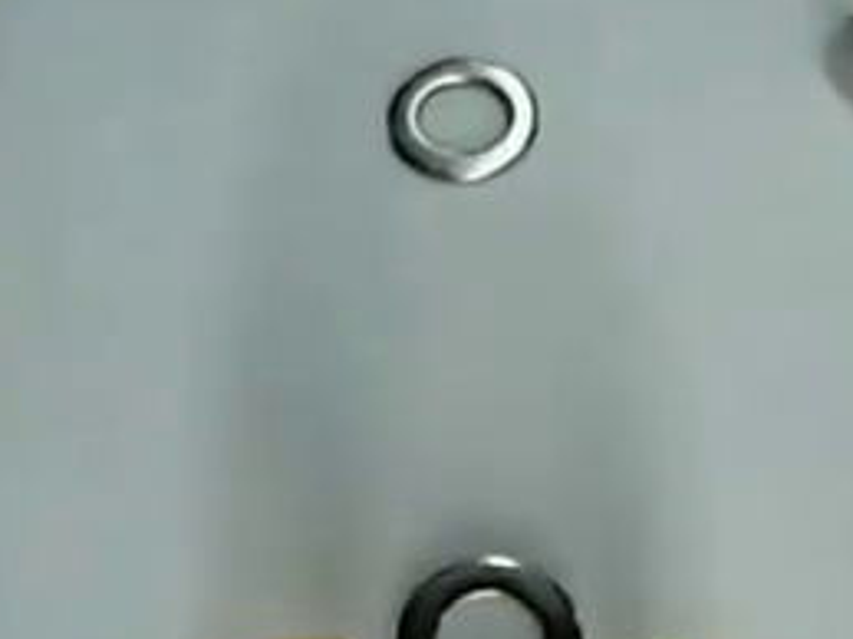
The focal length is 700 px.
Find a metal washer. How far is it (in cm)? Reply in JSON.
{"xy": [423, 153], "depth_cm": 15.5}
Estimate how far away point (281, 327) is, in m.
0.146
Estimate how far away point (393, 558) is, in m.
0.131
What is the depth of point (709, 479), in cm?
13.3
